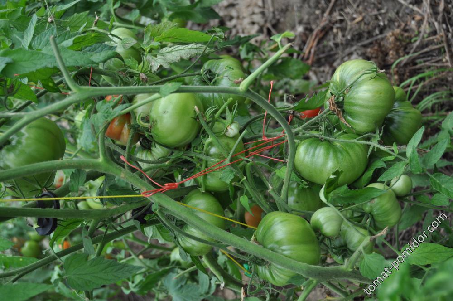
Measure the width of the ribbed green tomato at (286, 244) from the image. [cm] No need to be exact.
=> 8 cm
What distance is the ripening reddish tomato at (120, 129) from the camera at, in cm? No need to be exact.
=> 80 cm
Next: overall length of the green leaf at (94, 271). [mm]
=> 93 mm
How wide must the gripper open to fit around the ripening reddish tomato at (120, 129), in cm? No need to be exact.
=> 4 cm
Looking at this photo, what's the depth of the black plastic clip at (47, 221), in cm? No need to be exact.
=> 72 cm
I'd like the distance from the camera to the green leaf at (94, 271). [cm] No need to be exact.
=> 69 cm
